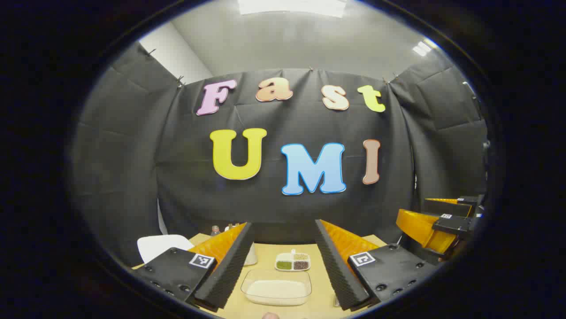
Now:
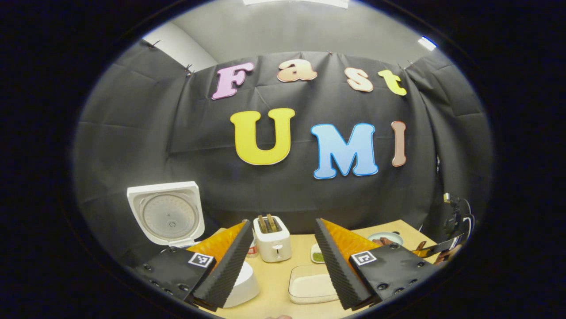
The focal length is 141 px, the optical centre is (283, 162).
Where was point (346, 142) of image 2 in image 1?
[314, 162]
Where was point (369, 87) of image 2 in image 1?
[345, 106]
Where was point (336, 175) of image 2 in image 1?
[303, 192]
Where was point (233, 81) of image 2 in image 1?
[216, 98]
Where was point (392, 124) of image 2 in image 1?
[364, 142]
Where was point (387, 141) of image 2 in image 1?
[357, 159]
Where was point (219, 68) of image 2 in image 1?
[206, 83]
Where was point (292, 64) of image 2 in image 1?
[272, 83]
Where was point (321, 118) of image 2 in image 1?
[293, 138]
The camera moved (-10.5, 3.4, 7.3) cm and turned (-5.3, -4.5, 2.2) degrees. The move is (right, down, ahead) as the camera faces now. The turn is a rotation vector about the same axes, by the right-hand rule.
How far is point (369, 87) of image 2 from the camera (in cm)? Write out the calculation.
Match in image 1: (345, 106)
Lens distortion: too large to triangulate
Depth ≈ 70.2 cm
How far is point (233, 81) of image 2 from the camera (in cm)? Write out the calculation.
Match in image 1: (216, 98)
Lens distortion: too large to triangulate
Depth ≈ 78.4 cm
